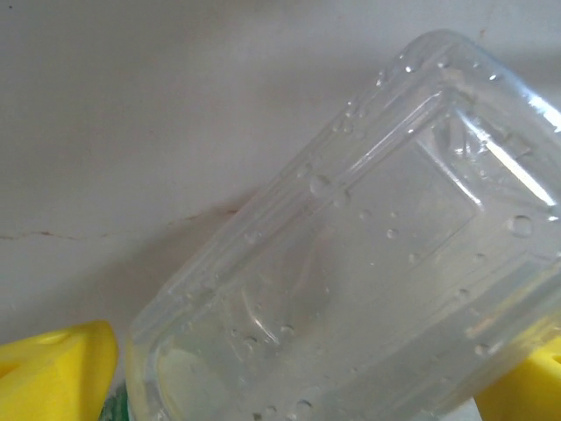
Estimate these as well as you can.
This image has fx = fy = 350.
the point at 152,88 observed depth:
12 cm.
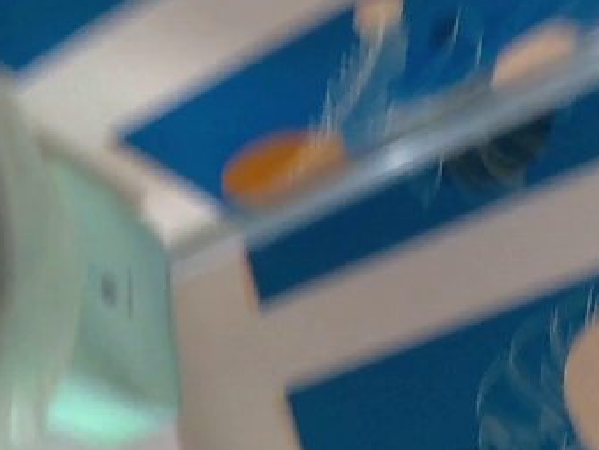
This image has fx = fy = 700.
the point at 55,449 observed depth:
65 cm.
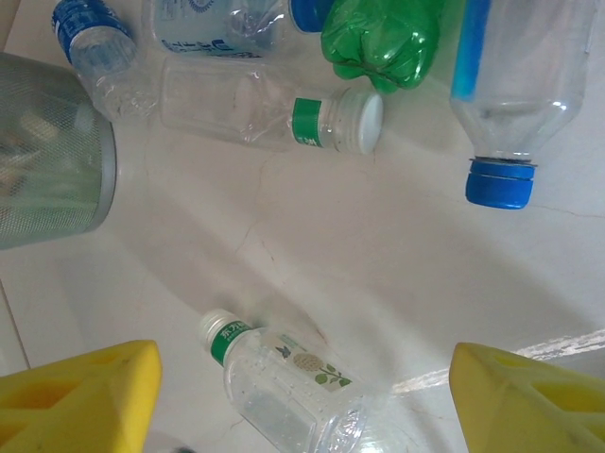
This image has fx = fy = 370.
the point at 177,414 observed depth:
44 cm.
